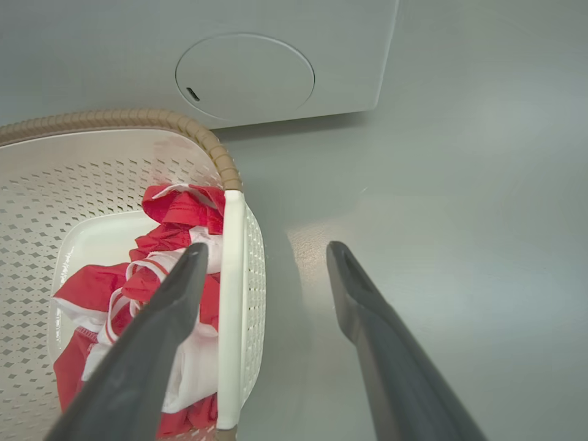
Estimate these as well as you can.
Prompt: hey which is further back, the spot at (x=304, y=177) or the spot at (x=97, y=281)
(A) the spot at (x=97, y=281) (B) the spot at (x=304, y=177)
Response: B

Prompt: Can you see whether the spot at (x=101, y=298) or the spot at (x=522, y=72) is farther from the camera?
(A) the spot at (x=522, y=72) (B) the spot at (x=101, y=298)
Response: A

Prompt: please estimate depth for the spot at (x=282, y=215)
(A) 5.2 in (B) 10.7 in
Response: B

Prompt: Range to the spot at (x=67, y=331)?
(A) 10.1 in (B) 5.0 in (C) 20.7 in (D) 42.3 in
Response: A

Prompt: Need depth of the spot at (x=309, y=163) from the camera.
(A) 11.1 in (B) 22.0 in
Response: A

